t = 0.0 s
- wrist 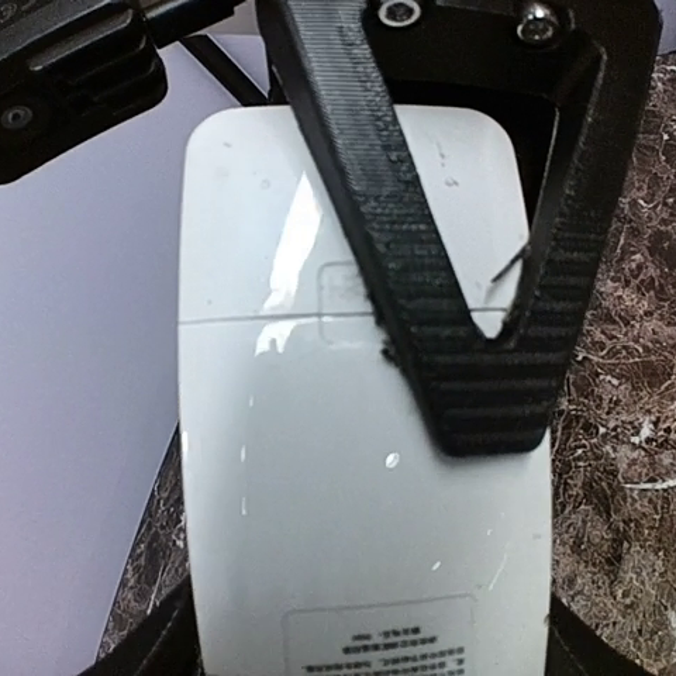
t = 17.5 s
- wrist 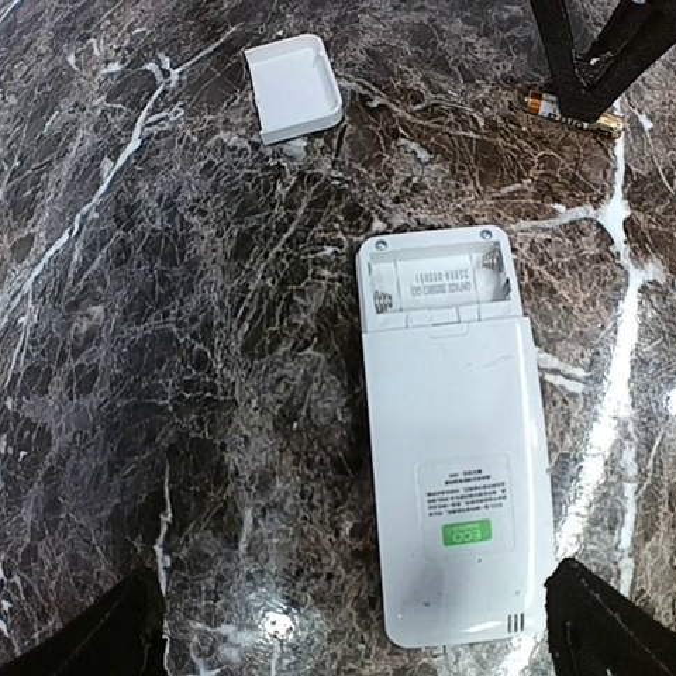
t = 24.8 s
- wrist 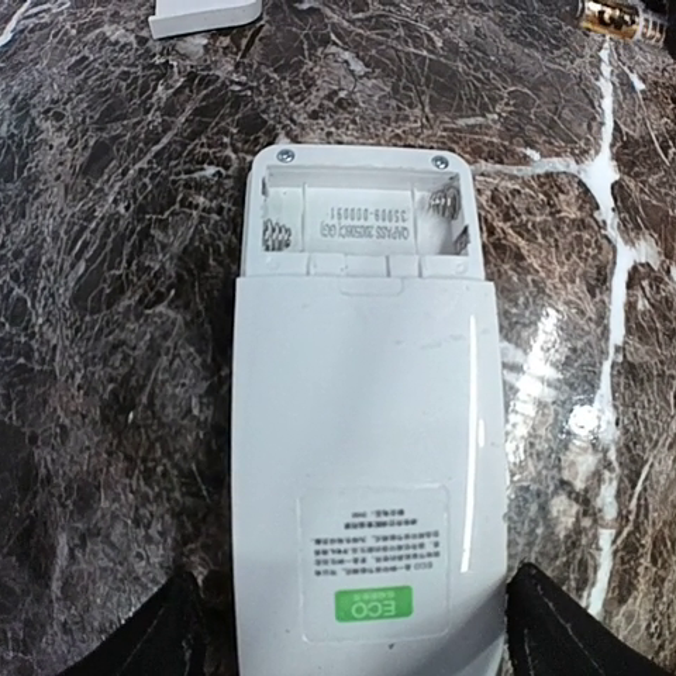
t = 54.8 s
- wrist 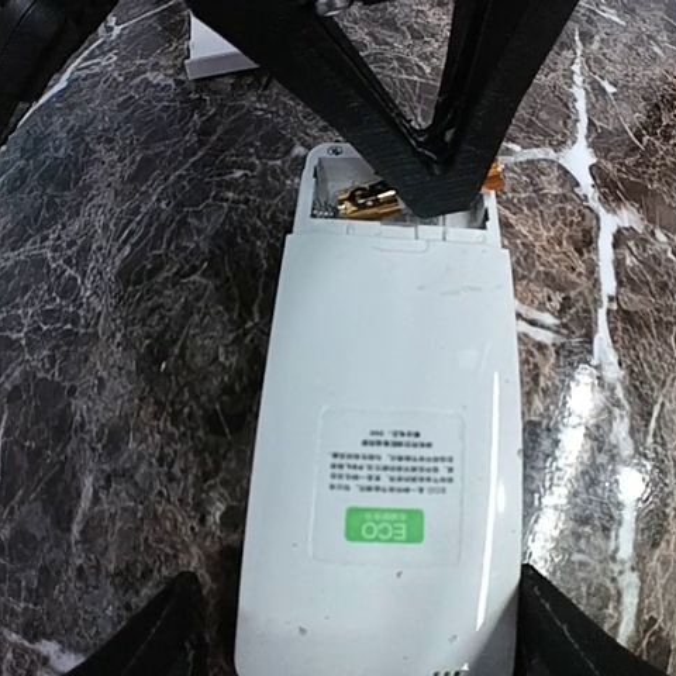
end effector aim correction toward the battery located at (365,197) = right 2 mm / up 71 mm
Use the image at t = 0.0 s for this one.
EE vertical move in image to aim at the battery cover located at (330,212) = up
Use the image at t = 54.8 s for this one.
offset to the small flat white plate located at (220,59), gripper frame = left 51 mm / up 120 mm / forward 124 mm
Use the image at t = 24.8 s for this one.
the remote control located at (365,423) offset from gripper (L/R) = right 1 mm
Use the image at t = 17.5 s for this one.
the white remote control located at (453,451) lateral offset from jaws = right 30 mm
